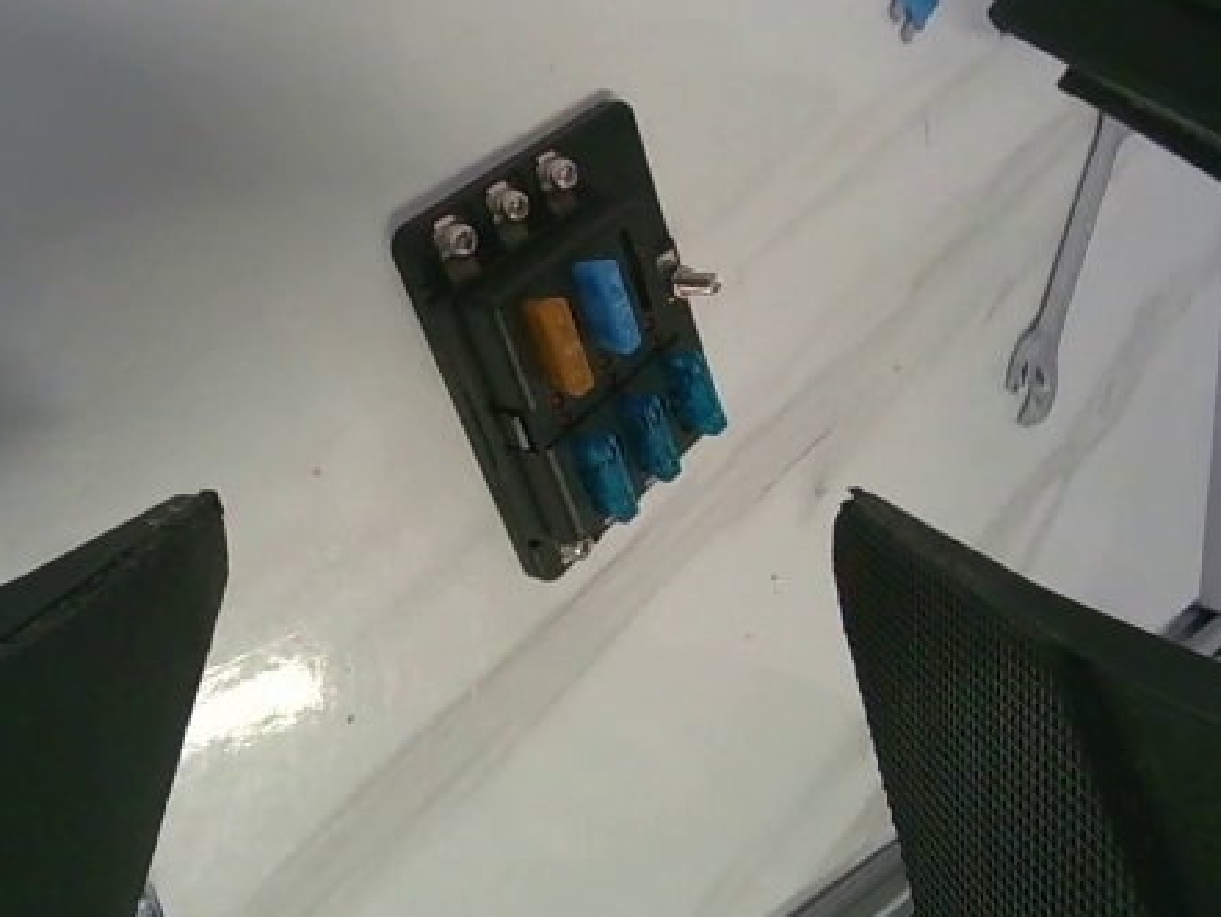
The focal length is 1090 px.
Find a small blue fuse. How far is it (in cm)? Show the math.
Position in the image: (598, 454)
Endpoints: (590, 435), (621, 521)
Size in the image = √((621 − 590)² + (521 − 435)²) = 91 px
Physical size ≈ 1.9 cm
Depth = focal length × physical size / size in the image = 1090 × 1.9 / 91 = 22.8 cm
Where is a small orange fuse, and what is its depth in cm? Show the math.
Position in the image: (556, 332)
Endpoints: (542, 300), (578, 396)
Size in the image = √((578 − 542)² + (396 − 300)²) = 103 px
Physical size ≈ 1.9 cm
Depth = focal length × physical size / size in the image = 1090 × 1.9 / 103 = 20.1 cm
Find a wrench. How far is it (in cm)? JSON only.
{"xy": [1034, 374], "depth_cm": 41.1}
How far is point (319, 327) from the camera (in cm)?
19.6
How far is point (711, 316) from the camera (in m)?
0.28
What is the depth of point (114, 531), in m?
0.13
